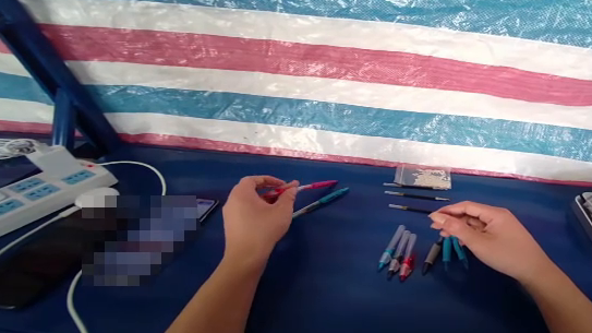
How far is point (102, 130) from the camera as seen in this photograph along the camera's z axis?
77.9cm

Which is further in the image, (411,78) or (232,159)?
(232,159)

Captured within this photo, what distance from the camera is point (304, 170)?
0.673 metres

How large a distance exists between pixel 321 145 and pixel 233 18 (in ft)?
0.990

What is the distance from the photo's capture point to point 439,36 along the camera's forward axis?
1.446ft

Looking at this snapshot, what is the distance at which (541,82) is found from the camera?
1.326 ft

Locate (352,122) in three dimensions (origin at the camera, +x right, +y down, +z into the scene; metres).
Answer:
(0.099, -0.104, 0.613)

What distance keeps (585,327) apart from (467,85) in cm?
43.1

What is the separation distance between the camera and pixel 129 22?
60.2 centimetres

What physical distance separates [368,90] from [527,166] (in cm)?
33.7

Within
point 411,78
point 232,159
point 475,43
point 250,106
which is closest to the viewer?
point 475,43

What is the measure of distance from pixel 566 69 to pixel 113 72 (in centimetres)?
72.0

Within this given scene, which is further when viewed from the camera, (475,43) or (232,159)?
(232,159)

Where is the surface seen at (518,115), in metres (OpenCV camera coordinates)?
(0.363, -0.111, 0.486)

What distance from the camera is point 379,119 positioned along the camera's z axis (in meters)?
0.587

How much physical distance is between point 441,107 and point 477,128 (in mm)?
82

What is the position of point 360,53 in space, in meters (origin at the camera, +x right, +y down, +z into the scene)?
(0.096, -0.233, 0.519)

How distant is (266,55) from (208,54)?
0.091m

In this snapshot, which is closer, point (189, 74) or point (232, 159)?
point (189, 74)

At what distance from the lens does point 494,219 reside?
353 mm

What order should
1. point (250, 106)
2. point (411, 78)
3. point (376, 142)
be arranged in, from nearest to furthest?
1. point (411, 78)
2. point (376, 142)
3. point (250, 106)

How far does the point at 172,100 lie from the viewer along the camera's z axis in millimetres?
712

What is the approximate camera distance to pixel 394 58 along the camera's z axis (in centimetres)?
50.0
